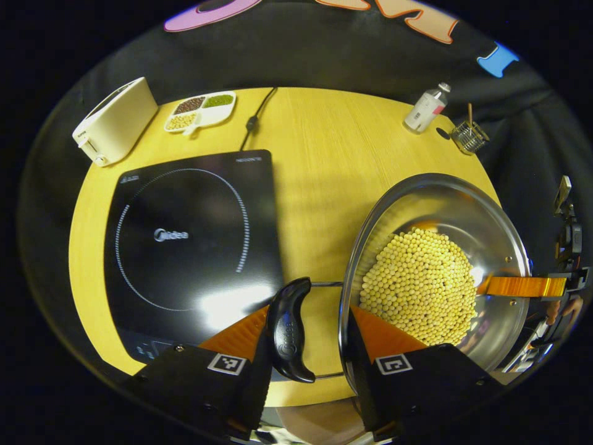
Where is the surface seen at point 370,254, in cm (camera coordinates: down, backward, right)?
(3.3, -16.9, 6.8)

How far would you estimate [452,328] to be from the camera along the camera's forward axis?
134mm

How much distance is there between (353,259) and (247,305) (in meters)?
0.131

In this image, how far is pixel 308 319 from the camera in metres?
0.227

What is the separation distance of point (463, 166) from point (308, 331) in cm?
55.9

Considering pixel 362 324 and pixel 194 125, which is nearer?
pixel 362 324

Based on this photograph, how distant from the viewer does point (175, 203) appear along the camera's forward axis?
0.688ft

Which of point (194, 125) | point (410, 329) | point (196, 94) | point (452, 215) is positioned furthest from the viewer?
point (196, 94)

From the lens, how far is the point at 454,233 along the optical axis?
176 millimetres

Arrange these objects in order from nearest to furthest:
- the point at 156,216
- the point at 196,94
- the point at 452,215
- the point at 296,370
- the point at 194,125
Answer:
the point at 296,370
the point at 452,215
the point at 156,216
the point at 194,125
the point at 196,94

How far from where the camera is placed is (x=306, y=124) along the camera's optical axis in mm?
347

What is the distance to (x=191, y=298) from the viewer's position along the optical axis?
17.5 cm

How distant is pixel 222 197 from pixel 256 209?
1.73 inches

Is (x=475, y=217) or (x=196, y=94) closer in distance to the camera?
(x=475, y=217)

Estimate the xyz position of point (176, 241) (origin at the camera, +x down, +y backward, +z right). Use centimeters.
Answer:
(2.3, -19.5, -13.7)

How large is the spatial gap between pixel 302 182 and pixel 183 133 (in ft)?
0.920

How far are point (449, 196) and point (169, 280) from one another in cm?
30.9

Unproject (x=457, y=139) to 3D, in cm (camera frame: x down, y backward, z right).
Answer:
(-27.6, -37.2, 45.0)

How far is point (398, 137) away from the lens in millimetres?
361

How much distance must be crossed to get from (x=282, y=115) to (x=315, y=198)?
22.7cm

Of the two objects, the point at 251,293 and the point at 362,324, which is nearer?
the point at 362,324

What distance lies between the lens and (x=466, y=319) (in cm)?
13.5

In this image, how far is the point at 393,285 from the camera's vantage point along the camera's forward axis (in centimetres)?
16.3
